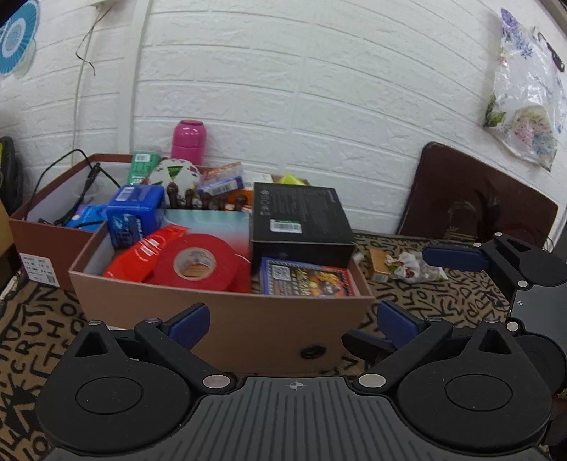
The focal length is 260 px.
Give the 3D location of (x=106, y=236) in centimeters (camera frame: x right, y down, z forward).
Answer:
(-19.8, -0.4, 22.8)

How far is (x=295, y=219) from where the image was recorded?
0.262 meters

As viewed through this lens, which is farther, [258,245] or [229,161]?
[229,161]

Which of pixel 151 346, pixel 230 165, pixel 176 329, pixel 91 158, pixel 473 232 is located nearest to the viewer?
pixel 151 346

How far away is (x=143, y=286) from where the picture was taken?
6.74 inches

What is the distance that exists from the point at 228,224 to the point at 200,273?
0.269ft

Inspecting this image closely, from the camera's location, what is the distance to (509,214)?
676 mm

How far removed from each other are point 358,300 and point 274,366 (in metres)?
0.114

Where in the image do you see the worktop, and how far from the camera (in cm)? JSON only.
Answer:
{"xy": [442, 294], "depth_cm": 44.2}

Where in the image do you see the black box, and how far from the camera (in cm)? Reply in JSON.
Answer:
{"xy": [299, 216], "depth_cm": 26.5}

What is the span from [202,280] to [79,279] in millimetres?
108

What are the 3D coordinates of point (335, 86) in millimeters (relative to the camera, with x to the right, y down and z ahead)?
(83, -309, 463)

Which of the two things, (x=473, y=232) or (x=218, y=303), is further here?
(x=473, y=232)

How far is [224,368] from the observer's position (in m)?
0.242

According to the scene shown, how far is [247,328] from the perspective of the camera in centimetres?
21.0

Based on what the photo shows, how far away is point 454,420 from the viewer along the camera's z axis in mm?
39

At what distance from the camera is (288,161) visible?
534mm

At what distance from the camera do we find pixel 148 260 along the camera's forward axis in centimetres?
21.6

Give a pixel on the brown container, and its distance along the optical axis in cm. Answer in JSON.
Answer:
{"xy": [226, 319], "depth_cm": 20.0}

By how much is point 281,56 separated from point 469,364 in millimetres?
535
